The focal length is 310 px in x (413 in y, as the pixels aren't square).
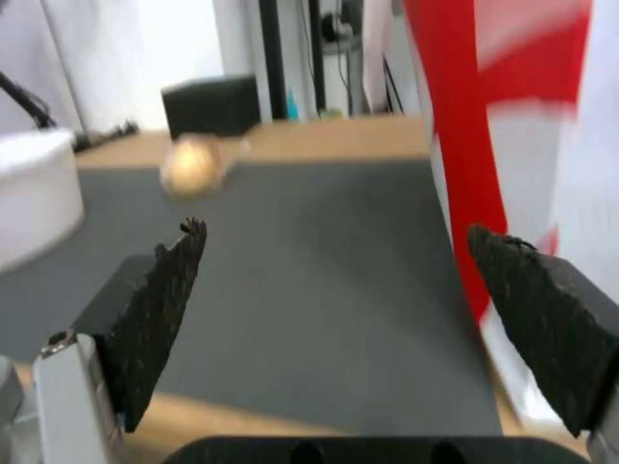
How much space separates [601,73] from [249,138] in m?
0.671

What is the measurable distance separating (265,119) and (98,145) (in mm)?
476

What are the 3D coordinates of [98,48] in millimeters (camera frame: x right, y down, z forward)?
(-612, -406, 905)

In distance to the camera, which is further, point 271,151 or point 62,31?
point 62,31

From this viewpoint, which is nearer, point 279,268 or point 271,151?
point 279,268

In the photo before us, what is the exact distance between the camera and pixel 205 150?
500 mm

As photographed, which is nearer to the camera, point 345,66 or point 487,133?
point 487,133

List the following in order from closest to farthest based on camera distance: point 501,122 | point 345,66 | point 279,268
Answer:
point 501,122 → point 279,268 → point 345,66

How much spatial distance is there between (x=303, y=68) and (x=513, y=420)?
138.1 centimetres

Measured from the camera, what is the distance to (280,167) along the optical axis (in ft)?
1.837

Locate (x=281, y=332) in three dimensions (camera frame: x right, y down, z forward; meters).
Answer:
(-0.025, 0.064, 0.275)

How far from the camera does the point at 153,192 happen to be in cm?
54.4

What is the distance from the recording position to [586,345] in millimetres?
74

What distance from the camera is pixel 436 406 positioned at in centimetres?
21.1

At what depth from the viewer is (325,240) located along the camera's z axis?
36.8cm

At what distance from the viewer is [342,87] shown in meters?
1.937

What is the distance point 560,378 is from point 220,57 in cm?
88.6

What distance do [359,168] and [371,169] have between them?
20mm

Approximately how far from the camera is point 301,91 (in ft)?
4.564

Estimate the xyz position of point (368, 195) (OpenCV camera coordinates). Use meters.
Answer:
(0.081, -0.040, 0.435)

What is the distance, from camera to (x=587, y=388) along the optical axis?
0.075 metres

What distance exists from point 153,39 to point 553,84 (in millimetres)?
957

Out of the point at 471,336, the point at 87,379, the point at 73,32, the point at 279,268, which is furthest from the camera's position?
the point at 73,32
